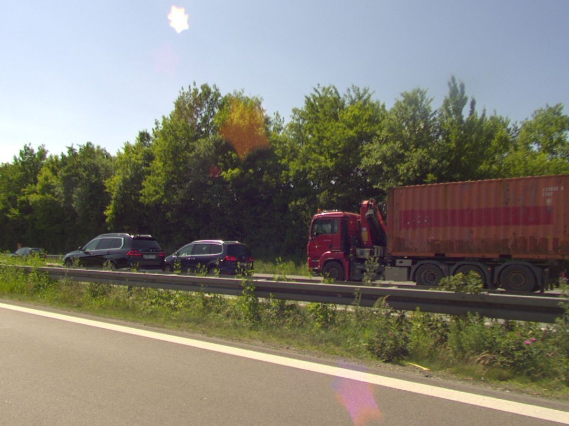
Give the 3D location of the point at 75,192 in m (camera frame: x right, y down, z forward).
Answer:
(-22.84, -2.29, 50.44)

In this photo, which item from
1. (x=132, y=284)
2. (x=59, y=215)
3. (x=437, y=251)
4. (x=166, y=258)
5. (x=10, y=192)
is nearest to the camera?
(x=132, y=284)

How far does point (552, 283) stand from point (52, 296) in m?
14.6

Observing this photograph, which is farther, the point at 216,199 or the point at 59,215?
the point at 59,215

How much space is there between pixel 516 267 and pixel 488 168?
53.9 ft

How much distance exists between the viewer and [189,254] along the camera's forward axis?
16.2 m

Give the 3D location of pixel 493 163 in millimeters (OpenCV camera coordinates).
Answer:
(11960, -2755, 28957)

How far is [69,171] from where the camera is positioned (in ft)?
174

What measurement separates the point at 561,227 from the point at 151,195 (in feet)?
109

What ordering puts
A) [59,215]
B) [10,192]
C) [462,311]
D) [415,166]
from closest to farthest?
[462,311]
[415,166]
[59,215]
[10,192]

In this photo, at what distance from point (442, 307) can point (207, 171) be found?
33543 mm

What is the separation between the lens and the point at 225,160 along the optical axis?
132ft

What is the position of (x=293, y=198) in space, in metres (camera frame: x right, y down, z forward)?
(0.56, -1.02, 35.82)

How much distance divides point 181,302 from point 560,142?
32.5 m

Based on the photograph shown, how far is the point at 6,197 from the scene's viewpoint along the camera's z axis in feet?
200

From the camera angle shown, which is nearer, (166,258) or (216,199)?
(166,258)

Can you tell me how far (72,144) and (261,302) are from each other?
49923 millimetres

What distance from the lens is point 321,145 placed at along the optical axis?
35577 mm

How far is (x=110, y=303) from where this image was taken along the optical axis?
1050 centimetres

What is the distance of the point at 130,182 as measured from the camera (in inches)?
1800

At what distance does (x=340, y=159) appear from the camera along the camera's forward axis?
1326 inches

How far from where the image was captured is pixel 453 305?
21.3ft

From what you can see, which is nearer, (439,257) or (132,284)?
(132,284)
